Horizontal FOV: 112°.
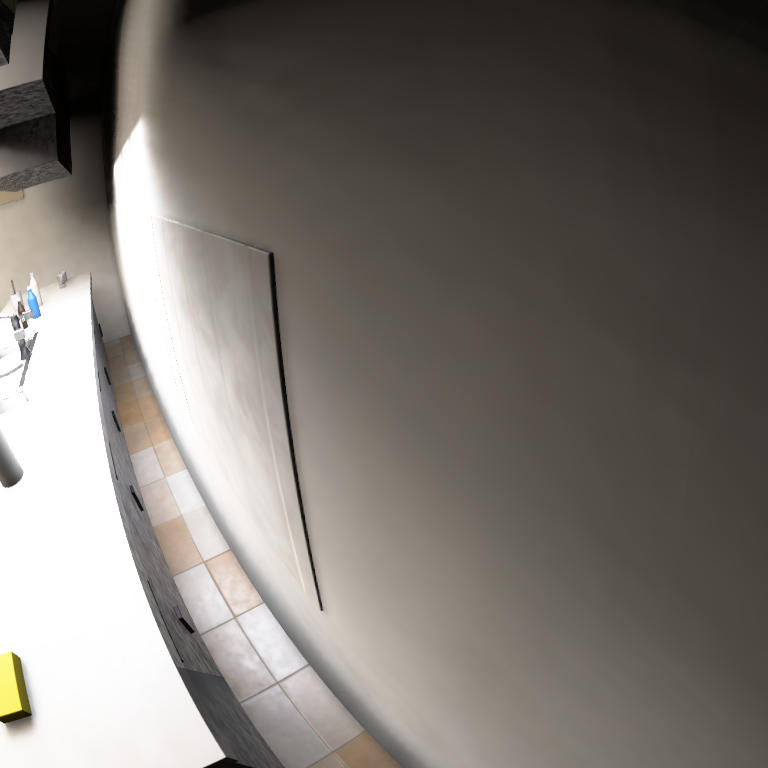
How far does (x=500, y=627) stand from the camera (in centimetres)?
21.5

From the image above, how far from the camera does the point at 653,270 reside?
9.7cm

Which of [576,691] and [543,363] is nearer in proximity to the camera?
[543,363]

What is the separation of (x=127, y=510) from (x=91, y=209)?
3.540 metres

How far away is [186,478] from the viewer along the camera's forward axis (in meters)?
2.065

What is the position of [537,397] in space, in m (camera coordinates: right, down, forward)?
(0.061, 0.005, 0.148)

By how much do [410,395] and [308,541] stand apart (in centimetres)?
34.5

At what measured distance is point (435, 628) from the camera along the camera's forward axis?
0.938 feet

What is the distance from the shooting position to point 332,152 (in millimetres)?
194

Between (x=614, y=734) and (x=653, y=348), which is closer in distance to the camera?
(x=653, y=348)

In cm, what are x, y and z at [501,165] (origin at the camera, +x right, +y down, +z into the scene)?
(4.3, -8.0, 12.4)

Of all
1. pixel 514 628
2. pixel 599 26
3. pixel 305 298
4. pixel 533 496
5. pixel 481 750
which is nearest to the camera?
pixel 599 26

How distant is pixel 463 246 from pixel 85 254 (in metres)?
4.474

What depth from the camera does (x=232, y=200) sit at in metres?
0.324

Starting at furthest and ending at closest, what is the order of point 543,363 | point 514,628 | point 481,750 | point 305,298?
point 481,750, point 305,298, point 514,628, point 543,363

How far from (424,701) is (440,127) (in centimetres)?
57.4

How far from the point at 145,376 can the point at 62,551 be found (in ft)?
9.239

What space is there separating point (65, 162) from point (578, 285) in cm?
309.5

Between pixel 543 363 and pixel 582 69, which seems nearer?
pixel 582 69

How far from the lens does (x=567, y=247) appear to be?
118mm

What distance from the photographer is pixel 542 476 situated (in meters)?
0.158

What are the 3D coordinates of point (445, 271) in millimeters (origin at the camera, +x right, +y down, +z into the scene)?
(27, -49, 164)

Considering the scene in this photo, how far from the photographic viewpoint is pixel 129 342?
142.53 inches
